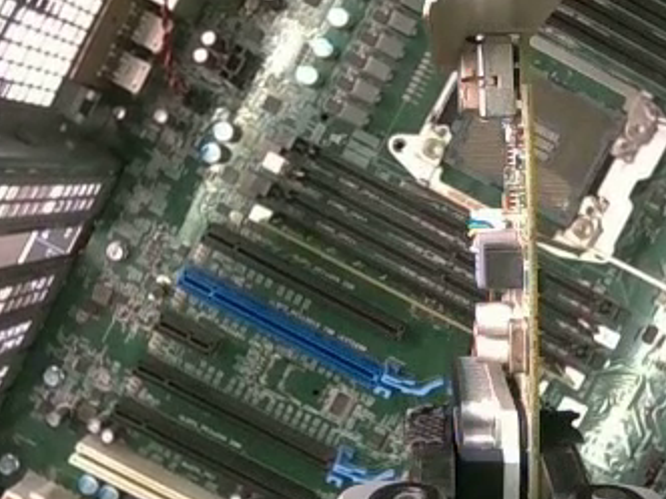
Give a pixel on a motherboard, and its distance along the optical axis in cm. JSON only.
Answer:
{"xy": [309, 117], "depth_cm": 32.3}

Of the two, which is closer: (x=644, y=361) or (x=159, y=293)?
(x=644, y=361)

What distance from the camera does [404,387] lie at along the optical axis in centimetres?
32.1

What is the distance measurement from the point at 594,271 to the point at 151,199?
18.4cm

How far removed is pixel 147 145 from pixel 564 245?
175 millimetres

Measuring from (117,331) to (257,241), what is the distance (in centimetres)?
6.9

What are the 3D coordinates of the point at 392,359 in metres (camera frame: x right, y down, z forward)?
(0.025, 0.045, 0.326)

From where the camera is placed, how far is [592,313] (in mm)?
314

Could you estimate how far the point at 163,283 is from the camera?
33.7cm

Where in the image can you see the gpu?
(500, 237)

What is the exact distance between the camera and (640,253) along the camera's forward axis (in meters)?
0.312

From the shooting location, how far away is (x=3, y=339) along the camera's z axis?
31.5 centimetres

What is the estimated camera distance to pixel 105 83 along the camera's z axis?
316mm

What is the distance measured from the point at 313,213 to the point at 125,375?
10.3 centimetres

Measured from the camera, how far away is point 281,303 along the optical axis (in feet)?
1.083

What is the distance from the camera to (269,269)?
1.079ft

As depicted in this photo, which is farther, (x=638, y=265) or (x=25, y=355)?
(x=25, y=355)

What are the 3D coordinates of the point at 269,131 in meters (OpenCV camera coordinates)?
(-0.025, -0.048, 0.325)
